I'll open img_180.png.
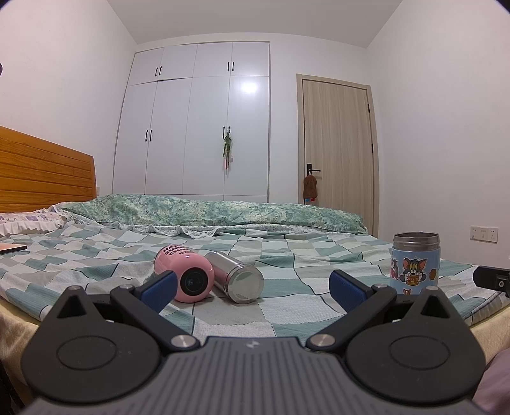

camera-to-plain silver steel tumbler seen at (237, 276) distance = 0.34 m
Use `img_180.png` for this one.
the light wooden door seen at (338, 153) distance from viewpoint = 2.30 m
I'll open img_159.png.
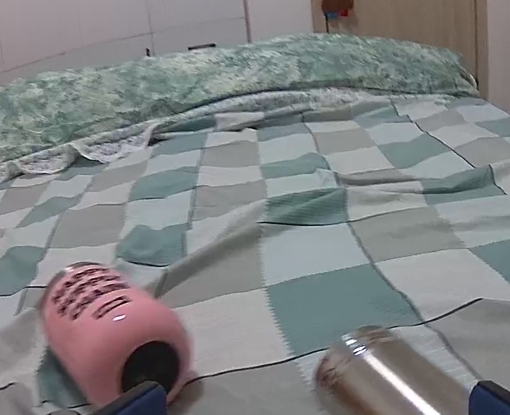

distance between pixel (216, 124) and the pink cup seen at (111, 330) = 0.72 m
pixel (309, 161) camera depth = 0.72 m
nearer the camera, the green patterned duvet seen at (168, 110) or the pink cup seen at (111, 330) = the pink cup
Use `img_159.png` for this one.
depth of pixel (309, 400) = 0.27 m
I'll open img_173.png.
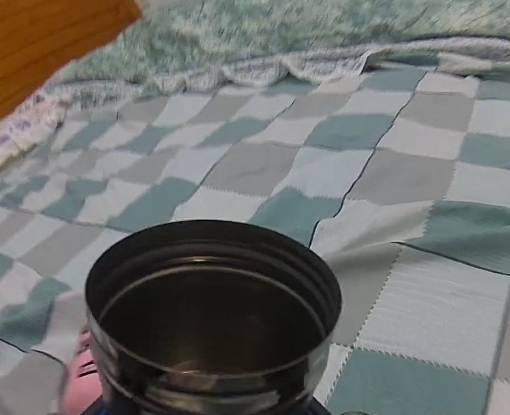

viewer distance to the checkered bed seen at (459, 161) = 0.43 m
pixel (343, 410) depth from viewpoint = 0.23 m
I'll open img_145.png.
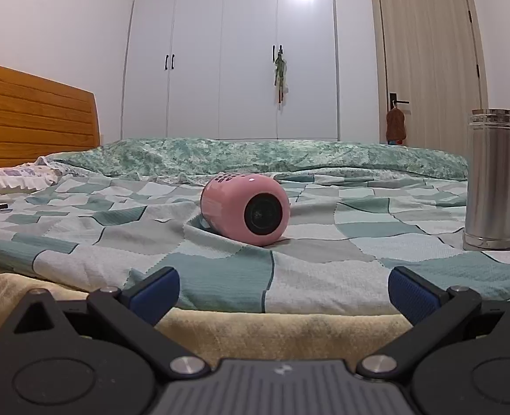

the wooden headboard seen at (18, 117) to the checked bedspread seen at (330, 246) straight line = 1.66 m
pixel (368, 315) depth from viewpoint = 0.17 m
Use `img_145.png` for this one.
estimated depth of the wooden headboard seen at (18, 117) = 1.28 m
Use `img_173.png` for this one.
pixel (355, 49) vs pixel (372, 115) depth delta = 0.20 m
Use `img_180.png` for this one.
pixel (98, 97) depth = 1.79 m
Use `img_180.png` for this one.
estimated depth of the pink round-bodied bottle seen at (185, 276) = 0.32 m
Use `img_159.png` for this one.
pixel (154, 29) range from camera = 1.99 m
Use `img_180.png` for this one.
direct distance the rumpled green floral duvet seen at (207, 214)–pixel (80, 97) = 1.70 m
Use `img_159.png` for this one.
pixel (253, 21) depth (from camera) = 2.03 m
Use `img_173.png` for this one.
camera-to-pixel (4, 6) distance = 1.30 m
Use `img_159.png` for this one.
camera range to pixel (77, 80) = 1.12 m
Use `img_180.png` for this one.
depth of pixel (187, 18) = 1.93 m
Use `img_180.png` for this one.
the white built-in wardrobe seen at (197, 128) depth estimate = 2.26 m
